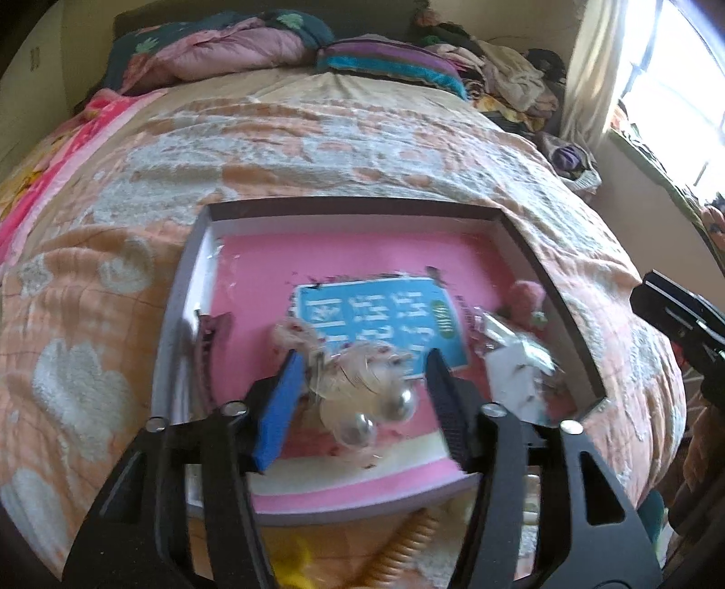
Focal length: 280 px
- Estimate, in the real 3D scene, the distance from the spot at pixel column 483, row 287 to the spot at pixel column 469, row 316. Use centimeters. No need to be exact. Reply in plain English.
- My estimate is 4 cm.
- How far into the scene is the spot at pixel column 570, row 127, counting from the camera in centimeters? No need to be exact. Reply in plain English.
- It's roughly 114 cm from the lens.
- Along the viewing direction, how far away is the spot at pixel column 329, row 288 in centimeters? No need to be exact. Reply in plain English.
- It's about 22 cm away.
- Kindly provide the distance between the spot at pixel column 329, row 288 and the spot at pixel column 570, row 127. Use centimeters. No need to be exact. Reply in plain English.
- 189 cm
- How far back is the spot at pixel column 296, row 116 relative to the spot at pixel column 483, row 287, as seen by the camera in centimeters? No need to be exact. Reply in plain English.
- The spot at pixel column 296, row 116 sits 19 cm further back.
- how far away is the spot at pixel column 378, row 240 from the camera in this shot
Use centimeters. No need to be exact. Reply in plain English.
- 26 cm.
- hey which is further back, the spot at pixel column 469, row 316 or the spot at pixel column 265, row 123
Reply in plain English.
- The spot at pixel column 265, row 123, I'd say.
